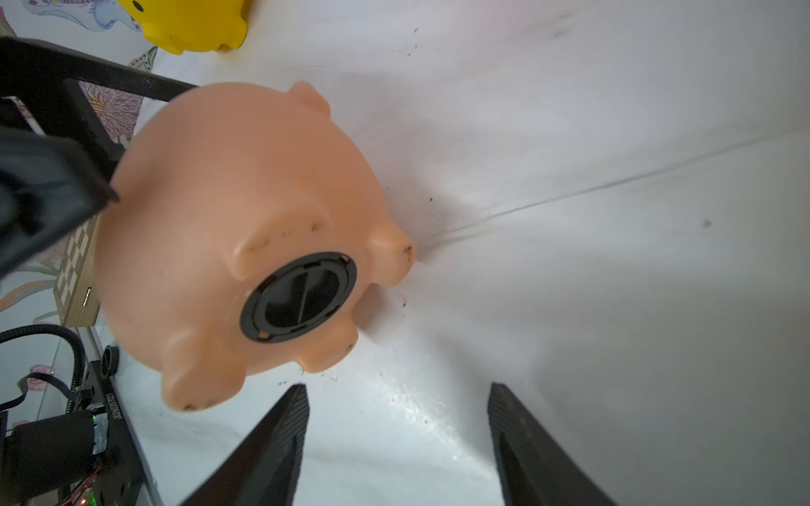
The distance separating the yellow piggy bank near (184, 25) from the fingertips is 32.3 cm.
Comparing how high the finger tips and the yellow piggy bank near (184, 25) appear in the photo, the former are lower.
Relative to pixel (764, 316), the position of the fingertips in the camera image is lower.
